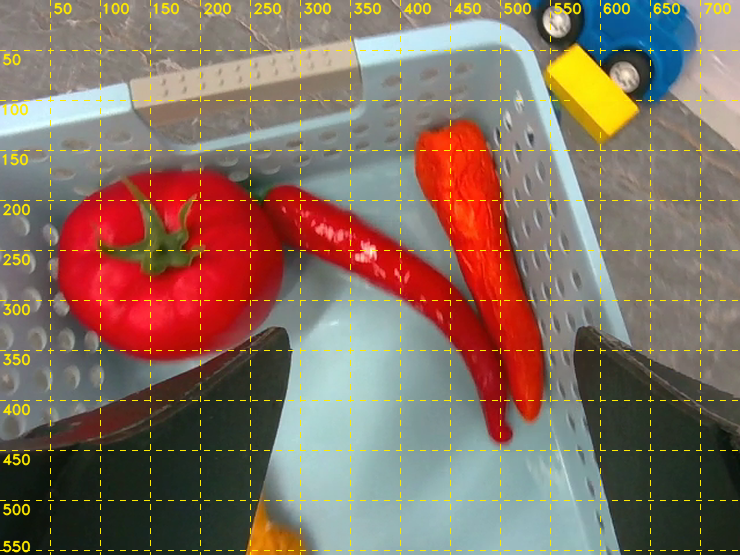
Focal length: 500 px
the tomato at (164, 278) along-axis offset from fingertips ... 1.3in
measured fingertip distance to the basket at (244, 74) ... 4.5in
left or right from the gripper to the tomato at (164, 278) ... left
